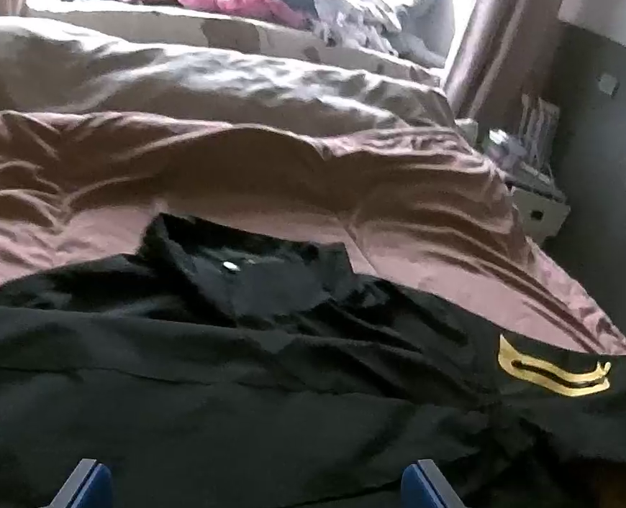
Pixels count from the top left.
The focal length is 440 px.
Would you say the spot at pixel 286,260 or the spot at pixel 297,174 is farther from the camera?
spot at pixel 297,174
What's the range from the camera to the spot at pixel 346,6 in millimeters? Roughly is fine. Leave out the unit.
1489
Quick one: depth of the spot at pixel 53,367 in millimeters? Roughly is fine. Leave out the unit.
283
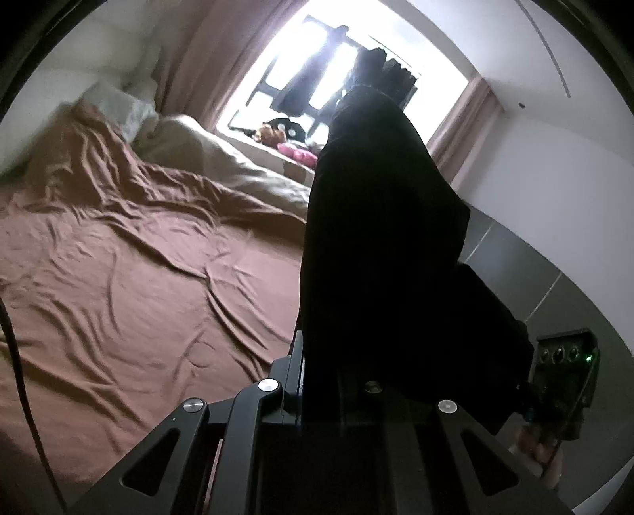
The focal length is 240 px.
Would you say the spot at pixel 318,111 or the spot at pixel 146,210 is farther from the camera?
spot at pixel 318,111
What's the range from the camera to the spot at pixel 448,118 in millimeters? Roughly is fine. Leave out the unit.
1523
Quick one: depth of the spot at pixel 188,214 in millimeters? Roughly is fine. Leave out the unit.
740
